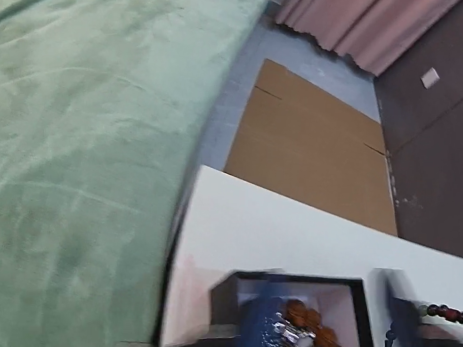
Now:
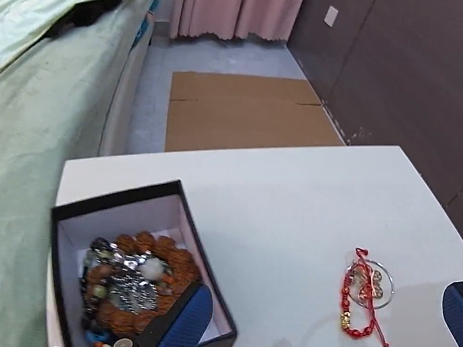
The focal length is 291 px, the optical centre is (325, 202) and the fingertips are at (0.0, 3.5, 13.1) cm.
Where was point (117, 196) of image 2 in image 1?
[307, 277]
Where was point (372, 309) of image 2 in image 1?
out of view
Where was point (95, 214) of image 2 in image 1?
[277, 283]
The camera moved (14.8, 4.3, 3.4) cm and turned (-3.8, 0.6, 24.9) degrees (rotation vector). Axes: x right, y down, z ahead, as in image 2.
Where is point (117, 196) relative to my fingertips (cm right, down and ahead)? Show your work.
Same point in image 1: (307, 277)
Lens distortion: too large to triangulate
Depth ≈ 16.3 cm
Right of the camera ≈ -14.3 cm
Down from the camera ≈ -0.4 cm
From the fingertips = (right, down, depth) - fingertips = (-14.3, -0.4, 16.3) - (0.0, 3.5, 13.1) = (-14.3, -3.9, 3.2) cm
Between the fingers? no
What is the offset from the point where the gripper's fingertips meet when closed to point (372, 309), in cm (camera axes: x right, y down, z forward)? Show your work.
Same point in image 1: out of view, so can't triangulate
Depth ≈ 24.3 cm
Right of the camera ≈ 4.1 cm
Down from the camera ≈ 9.5 cm
From the fingertips = (right, down, depth) - fingertips = (4.1, 9.5, 24.3) - (0.0, 3.5, 13.1) = (4.1, 6.0, 11.2) cm
Between the fingers? no
